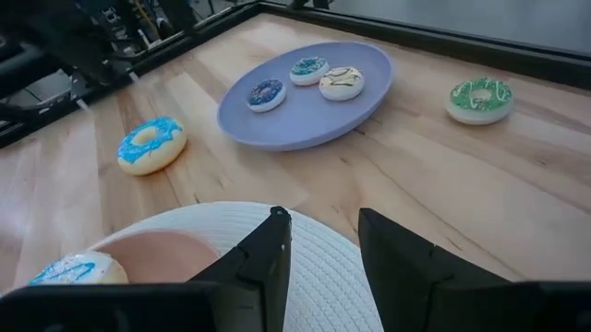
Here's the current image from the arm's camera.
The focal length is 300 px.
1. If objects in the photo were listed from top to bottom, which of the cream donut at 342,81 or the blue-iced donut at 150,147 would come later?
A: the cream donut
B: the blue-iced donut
B
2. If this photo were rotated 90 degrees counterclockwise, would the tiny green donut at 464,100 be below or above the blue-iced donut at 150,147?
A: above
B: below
A
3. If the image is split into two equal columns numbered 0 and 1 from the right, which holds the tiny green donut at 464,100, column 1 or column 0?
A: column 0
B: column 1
A
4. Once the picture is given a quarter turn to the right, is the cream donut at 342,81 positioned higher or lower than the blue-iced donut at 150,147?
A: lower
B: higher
A
